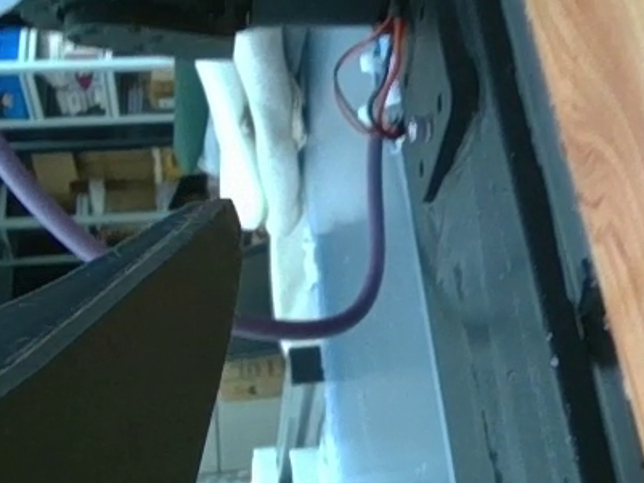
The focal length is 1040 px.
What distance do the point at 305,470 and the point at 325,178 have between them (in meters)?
0.245

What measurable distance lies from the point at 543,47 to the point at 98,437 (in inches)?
7.70

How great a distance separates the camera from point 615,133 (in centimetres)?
22.2

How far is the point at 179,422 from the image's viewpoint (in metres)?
0.132

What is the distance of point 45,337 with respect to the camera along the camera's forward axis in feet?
0.338

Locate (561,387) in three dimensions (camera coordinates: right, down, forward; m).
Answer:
(0.063, 0.038, 0.270)

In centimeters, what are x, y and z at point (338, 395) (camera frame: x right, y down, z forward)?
(1.4, 10.3, 72.8)

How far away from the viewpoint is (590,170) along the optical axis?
240 millimetres

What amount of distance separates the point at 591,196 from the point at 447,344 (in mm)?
147

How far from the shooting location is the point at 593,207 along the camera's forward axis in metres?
0.239

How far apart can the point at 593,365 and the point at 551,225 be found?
0.144ft

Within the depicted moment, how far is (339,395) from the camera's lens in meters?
0.728

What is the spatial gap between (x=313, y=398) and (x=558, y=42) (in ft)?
2.058

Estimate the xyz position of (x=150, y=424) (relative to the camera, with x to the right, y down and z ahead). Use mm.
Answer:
(-18, 20, 121)

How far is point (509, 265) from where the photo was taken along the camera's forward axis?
307mm

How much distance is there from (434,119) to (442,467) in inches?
5.54

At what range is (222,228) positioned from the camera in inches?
5.83

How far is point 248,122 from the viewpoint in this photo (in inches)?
33.36
